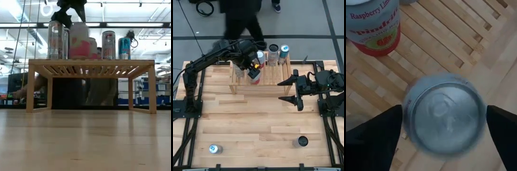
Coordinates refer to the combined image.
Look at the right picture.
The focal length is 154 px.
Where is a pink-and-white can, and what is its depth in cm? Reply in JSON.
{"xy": [443, 119], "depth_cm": 9.5}
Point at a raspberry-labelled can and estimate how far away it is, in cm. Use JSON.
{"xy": [367, 23], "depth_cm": 11.8}
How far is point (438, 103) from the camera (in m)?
0.096
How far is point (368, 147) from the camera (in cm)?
6.1
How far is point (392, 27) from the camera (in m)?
0.150
